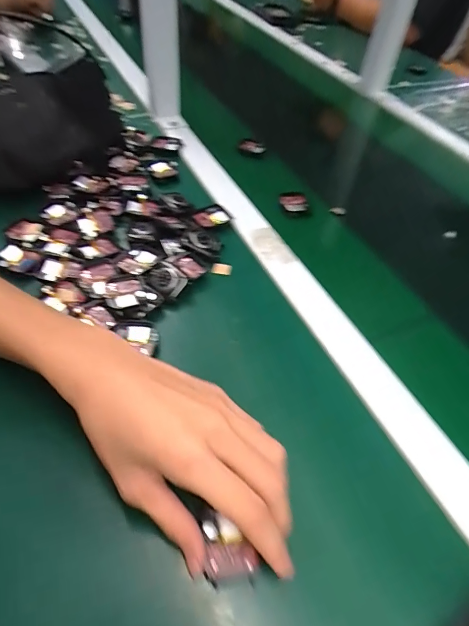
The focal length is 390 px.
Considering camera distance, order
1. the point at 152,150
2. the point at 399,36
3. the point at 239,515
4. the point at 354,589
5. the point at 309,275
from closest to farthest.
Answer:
the point at 239,515 < the point at 354,589 < the point at 309,275 < the point at 152,150 < the point at 399,36

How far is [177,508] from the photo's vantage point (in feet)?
0.79

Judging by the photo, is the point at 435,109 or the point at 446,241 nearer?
the point at 435,109

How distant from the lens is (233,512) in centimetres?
20.9

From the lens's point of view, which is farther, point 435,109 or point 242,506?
point 435,109

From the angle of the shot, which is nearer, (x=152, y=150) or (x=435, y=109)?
(x=152, y=150)

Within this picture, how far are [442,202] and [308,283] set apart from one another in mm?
800

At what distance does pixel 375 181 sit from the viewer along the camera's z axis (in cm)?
99.9

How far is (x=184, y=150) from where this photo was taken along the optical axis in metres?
0.57

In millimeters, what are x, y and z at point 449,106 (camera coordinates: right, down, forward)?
(435, -418, 785)

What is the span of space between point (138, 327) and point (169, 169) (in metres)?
0.27

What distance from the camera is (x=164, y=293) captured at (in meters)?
0.38

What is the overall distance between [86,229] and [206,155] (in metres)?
0.25

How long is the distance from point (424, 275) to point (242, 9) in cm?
116.0

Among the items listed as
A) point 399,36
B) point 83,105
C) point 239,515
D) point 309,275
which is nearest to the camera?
point 239,515

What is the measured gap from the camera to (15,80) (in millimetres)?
622

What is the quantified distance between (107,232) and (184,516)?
1.018 ft

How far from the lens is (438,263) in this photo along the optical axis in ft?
3.76

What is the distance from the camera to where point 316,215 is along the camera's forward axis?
99.7 cm

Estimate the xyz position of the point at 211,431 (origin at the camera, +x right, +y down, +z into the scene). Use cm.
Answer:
(-1.3, 6.9, 22.6)

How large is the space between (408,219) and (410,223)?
1.6 centimetres

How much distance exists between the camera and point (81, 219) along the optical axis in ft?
1.43

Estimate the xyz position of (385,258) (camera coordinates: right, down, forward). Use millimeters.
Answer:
(433, -157, 1115)
